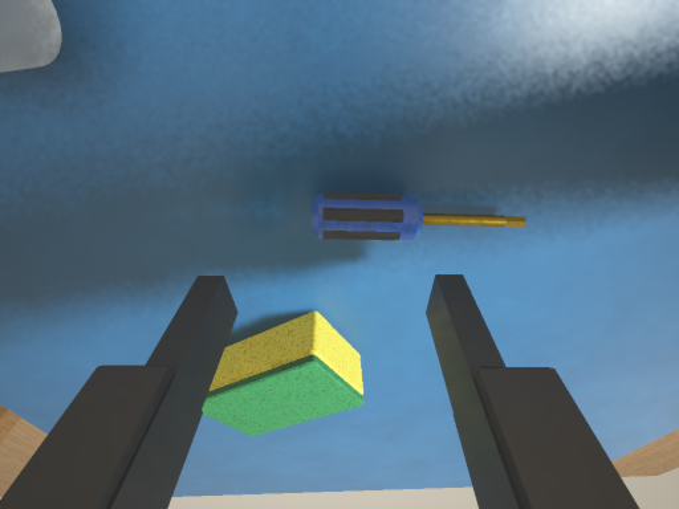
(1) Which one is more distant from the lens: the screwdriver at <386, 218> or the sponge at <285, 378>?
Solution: The sponge
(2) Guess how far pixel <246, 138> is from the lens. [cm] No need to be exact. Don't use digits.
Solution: Twelve centimetres
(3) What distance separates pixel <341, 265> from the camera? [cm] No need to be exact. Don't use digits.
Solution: Sixteen centimetres
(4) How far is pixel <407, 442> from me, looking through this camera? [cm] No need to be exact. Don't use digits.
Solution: Thirty-five centimetres
